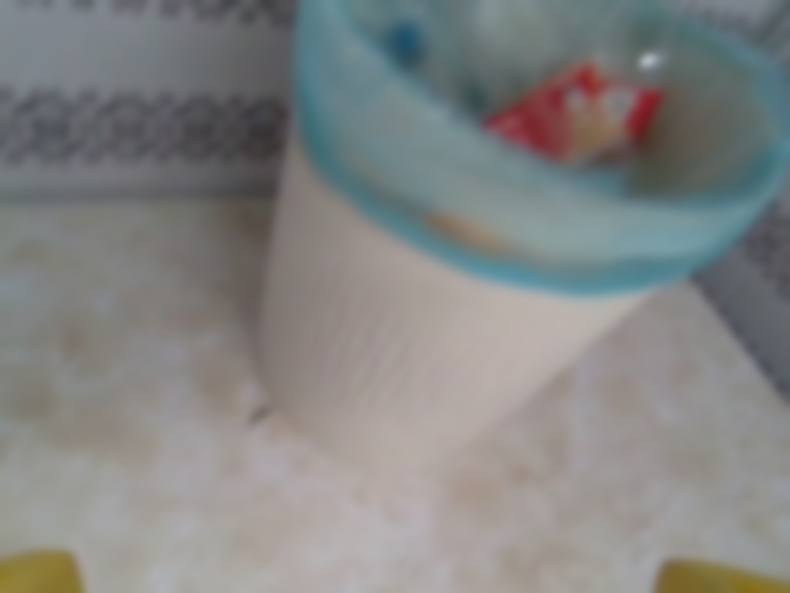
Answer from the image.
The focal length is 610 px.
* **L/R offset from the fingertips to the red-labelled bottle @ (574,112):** right 115 mm
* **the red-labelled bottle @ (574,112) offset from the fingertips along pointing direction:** 295 mm
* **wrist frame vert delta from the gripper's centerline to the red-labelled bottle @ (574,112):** up 50 mm
